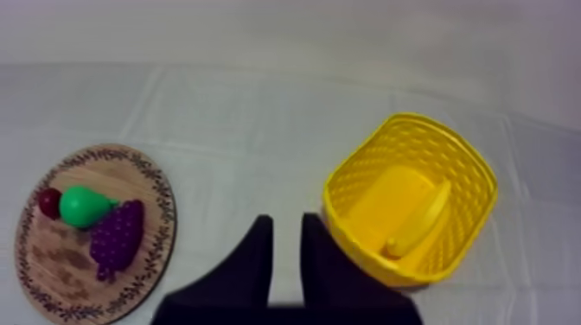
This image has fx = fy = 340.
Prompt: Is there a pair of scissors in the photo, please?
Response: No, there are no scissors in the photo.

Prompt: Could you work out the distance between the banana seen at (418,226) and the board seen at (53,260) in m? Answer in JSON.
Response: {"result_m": 0.533}

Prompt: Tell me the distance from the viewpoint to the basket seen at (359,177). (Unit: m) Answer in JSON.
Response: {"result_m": 0.436}

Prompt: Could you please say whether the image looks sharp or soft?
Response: The image looks rather soft and slightly blurry.

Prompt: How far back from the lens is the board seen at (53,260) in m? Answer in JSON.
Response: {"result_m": 0.392}

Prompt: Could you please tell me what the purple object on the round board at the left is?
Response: A toy bunch of grapes.

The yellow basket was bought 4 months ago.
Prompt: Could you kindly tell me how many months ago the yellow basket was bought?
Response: 4 months ago.

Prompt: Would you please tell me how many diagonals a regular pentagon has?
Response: A regular pentagon has five diagonals.

